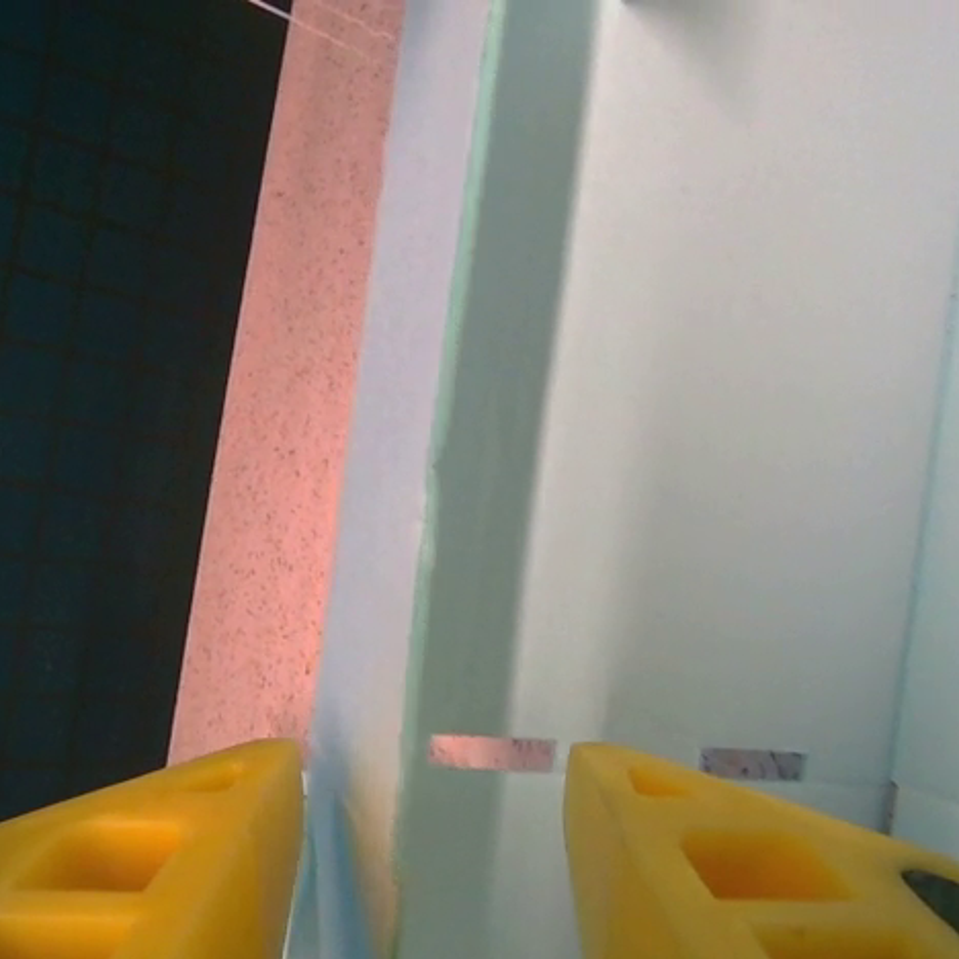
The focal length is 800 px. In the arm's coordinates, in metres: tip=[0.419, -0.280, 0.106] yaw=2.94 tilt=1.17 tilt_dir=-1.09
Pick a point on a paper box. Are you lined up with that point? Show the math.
Paper box: at (751, 408)
Spot straight below the gripper: (538, 782)
Error right in the picture: about 0.015 m
Error up in the picture: about 0.054 m
Picture right, in the arm's axes = (cos(yaw), sin(yaw)) = (cos(2.94), sin(2.94)) = (-0.980, 0.200)
Picture up, in the arm's axes = (-sin(yaw), cos(yaw)) = (-0.200, -0.980)
Move = error right * picture right + error up * picture up = 0.015 * (-0.980, 0.200) + 0.054 * (-0.200, -0.980) = (-0.026, -0.050) m
Target = tip + move = (0.419, -0.280) + (-0.026, -0.050) = (0.393, -0.330) m
Distance to move = sqrt((-0.026)^2 + (-0.050)^2) = 0.056 m
Lined up (within 0.02 m)? 0.056 >= 0.02, so no
